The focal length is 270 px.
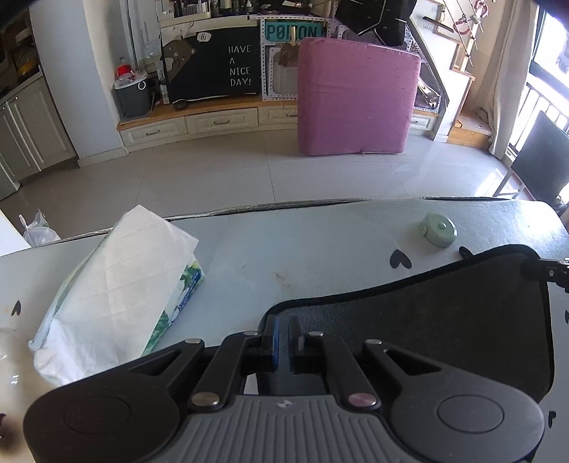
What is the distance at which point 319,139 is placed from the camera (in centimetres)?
144.9

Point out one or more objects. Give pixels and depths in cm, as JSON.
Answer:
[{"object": "pale grey-blue table", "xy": [320, 249], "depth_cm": 28.2}, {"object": "towel", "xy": [427, 321], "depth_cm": 22.3}]

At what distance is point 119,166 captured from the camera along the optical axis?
1505 mm

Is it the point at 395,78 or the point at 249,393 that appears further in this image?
the point at 395,78

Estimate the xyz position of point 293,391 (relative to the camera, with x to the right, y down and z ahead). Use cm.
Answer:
(0.8, 10.2, 18.9)

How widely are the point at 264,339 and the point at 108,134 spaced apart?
6.529ft

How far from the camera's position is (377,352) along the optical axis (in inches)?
3.27

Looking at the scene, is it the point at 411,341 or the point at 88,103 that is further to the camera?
the point at 88,103

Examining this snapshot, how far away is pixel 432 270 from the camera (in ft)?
0.878

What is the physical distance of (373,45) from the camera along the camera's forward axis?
1036 mm

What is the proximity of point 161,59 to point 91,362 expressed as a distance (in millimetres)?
1776

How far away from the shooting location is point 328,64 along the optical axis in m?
1.094

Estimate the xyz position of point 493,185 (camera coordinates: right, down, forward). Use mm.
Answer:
(1707, -610, 1597)

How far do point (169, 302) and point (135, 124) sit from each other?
5.860ft

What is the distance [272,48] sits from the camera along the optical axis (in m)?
1.161

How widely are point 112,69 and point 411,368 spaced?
2.080m

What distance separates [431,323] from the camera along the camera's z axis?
220 millimetres

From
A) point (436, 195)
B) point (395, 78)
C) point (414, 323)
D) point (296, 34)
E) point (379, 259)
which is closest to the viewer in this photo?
point (414, 323)
